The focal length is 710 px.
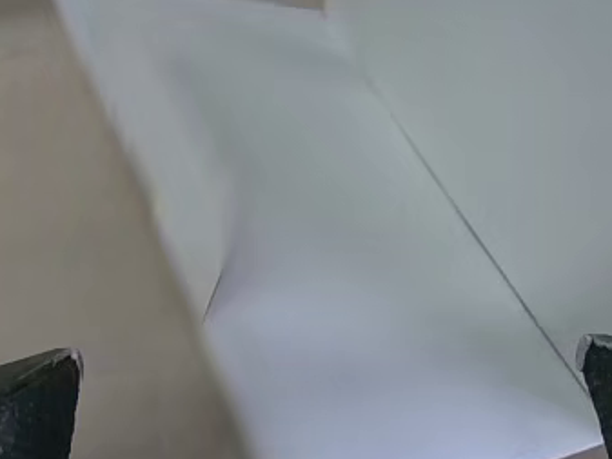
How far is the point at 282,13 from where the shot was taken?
225mm

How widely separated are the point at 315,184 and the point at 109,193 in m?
0.049

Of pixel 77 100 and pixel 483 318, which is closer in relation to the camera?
pixel 483 318

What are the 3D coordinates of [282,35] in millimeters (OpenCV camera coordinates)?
(-7, -55, 209)

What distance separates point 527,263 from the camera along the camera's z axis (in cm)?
15.9

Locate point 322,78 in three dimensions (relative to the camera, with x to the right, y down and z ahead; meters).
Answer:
(0.004, -0.040, 0.196)

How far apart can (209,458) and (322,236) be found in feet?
0.177

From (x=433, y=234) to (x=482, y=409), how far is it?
5.0 cm

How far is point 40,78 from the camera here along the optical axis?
19.3cm

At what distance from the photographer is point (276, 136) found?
0.581 feet

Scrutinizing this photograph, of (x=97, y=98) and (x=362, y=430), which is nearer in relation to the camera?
(x=362, y=430)

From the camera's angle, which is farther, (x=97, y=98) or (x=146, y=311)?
(x=97, y=98)

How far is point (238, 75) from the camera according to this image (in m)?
0.194

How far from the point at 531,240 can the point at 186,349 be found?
0.253ft

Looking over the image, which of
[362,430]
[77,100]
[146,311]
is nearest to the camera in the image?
[362,430]

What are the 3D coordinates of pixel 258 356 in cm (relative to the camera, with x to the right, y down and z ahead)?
(-0.9, 2.5, 14.0)

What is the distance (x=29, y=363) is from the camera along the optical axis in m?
0.087

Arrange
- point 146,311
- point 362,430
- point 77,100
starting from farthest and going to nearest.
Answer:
point 77,100, point 146,311, point 362,430

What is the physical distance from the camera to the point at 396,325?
14.5cm

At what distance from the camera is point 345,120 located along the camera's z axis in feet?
0.617

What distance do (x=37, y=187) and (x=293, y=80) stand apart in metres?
0.070

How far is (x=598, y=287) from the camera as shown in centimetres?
13.8
